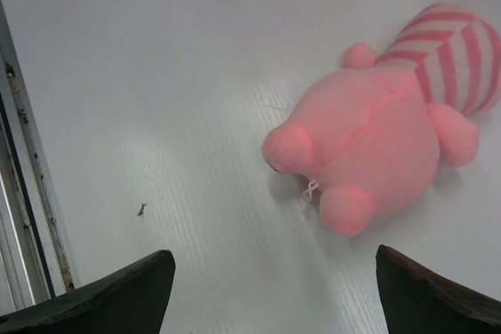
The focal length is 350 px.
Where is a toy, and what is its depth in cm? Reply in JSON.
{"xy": [368, 132], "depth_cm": 23.2}
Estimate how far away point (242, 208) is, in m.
0.30
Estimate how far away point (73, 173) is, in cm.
31.8
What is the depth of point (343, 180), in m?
0.24
